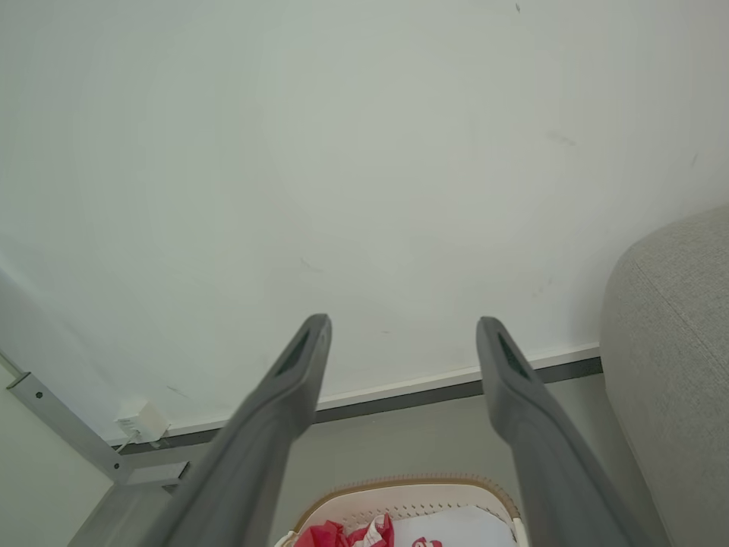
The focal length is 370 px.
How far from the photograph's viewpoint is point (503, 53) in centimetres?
44.8

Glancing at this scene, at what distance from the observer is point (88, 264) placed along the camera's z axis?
75.3cm

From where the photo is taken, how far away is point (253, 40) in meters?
0.509

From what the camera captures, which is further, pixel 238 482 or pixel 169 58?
pixel 169 58

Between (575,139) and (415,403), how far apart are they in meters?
0.559

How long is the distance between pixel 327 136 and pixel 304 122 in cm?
3.6

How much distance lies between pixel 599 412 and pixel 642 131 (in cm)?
43.4

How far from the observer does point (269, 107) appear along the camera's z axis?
21.40 inches

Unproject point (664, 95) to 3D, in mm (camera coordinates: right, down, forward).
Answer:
(366, -221, 420)

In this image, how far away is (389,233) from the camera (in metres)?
0.592

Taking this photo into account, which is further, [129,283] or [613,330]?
[129,283]

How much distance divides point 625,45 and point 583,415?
53.4 cm

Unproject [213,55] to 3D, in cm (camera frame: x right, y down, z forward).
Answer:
(-19.9, -28.7, 53.0)

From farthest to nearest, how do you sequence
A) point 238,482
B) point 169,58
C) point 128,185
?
point 128,185 > point 169,58 > point 238,482

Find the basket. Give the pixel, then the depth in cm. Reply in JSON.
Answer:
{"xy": [410, 493], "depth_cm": 46.2}

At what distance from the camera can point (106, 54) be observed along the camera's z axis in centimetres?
56.0

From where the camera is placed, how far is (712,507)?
20.1 centimetres

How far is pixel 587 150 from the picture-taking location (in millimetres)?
471
